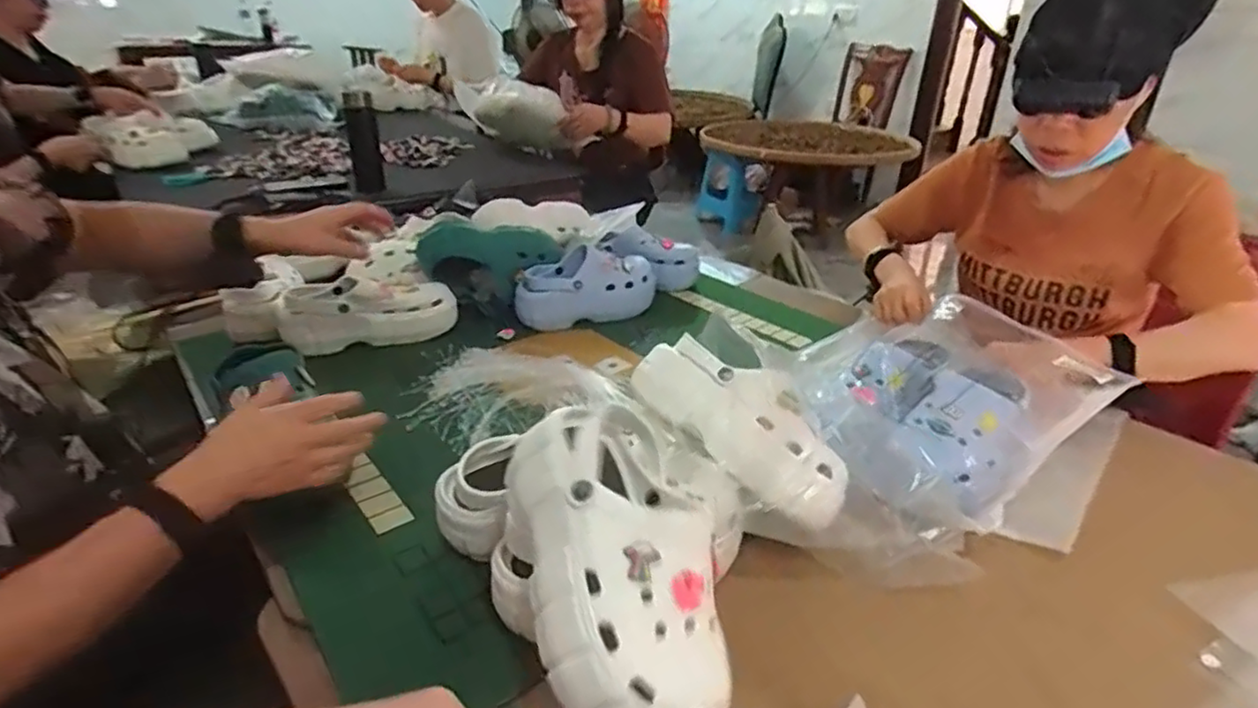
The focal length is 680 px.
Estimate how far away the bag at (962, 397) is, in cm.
76.8
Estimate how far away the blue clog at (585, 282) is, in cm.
117.8
